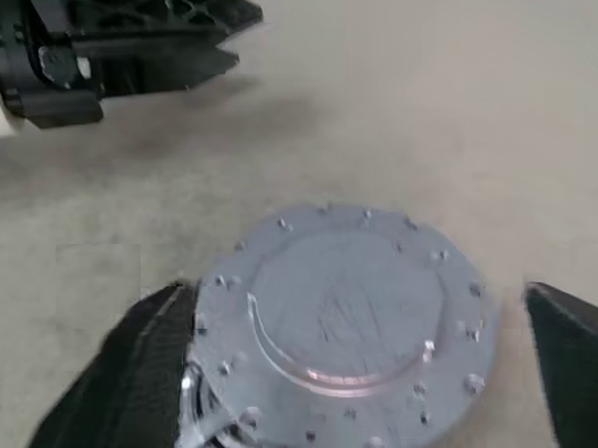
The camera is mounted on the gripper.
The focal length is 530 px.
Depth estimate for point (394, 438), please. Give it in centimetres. Looks like 13.0 centimetres.
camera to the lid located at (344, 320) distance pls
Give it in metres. Around 0.141 metres.
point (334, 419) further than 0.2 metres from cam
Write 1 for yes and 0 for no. 0
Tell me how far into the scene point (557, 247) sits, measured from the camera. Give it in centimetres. Looks like 19.9 centimetres.
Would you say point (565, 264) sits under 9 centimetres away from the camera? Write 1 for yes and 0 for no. 0
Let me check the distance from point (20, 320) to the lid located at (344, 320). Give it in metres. The distance is about 0.134 metres.
